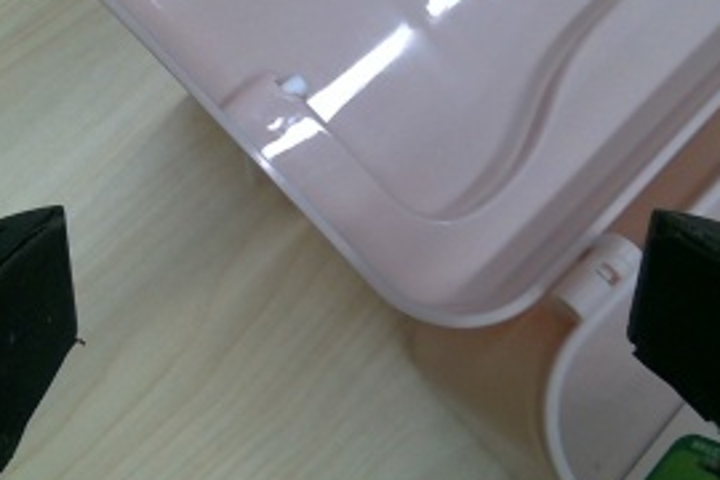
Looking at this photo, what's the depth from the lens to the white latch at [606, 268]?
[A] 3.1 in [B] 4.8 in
[B]
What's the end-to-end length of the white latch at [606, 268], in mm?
19 mm
